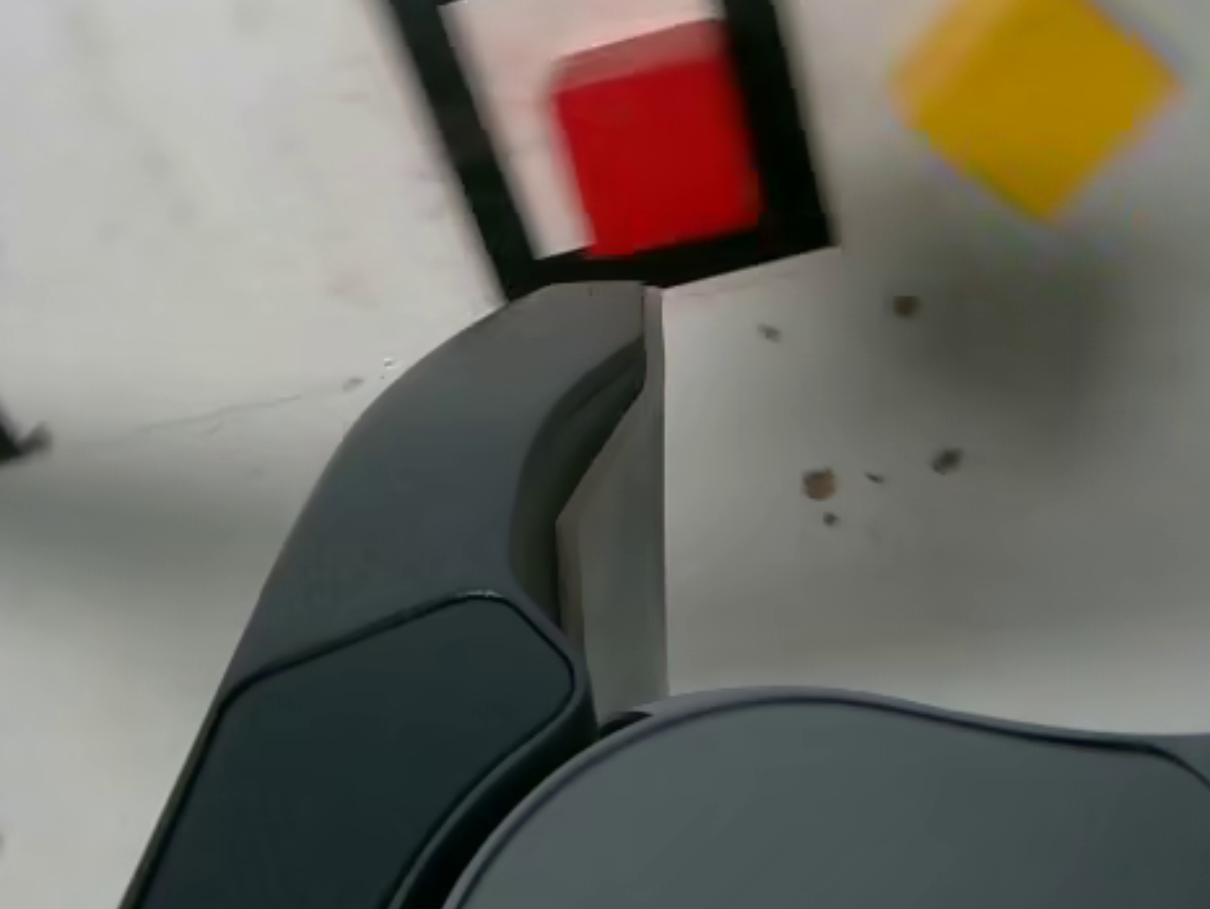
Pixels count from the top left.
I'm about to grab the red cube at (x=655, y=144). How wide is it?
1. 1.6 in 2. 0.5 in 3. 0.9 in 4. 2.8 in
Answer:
1
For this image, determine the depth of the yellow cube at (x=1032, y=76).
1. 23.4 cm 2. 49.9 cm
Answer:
1
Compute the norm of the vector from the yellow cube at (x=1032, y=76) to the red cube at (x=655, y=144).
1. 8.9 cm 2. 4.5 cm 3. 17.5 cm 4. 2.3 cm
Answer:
1
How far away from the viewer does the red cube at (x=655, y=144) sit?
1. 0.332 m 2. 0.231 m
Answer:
2
